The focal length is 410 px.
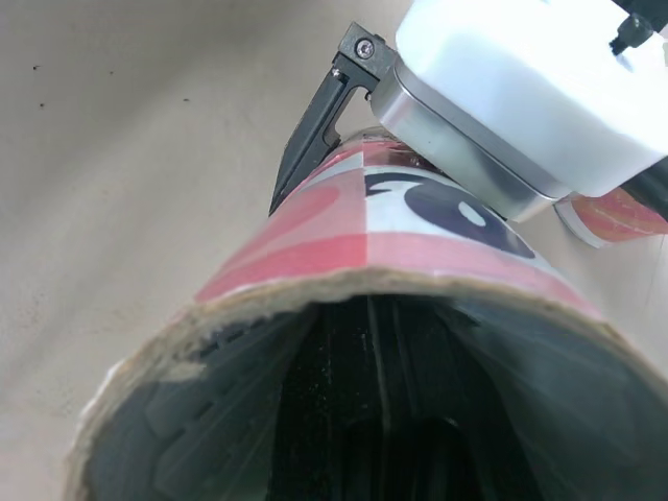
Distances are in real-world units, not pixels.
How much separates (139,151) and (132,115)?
16 mm

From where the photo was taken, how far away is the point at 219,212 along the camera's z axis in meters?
0.174

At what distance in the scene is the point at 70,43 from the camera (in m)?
0.162

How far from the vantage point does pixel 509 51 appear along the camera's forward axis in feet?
0.188

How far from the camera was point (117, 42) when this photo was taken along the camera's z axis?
168mm

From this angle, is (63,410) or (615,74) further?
(63,410)

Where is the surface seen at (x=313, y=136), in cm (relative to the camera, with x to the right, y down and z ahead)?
(-0.6, -3.2, 11.5)

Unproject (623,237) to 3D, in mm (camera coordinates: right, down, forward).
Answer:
(155, -7, 218)

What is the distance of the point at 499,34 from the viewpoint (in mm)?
57

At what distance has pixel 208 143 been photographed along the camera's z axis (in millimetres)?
175

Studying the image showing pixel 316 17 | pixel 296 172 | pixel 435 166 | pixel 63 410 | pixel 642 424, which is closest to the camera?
pixel 642 424

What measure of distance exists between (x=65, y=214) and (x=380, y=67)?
0.429 ft

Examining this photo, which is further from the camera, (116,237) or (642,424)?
(116,237)

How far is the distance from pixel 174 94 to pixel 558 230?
21.1 cm

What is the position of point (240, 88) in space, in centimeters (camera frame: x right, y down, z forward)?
(-4.3, -7.3, 18.2)

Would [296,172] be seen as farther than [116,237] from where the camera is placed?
No

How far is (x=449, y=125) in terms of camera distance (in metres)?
0.068

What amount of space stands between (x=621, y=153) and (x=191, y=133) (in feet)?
0.518

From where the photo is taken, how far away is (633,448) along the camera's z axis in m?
0.055

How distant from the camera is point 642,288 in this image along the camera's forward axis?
245 millimetres

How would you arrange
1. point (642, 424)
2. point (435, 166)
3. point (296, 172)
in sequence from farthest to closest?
point (296, 172) → point (435, 166) → point (642, 424)

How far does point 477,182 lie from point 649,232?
0.192 m

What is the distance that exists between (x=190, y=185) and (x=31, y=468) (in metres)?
0.118
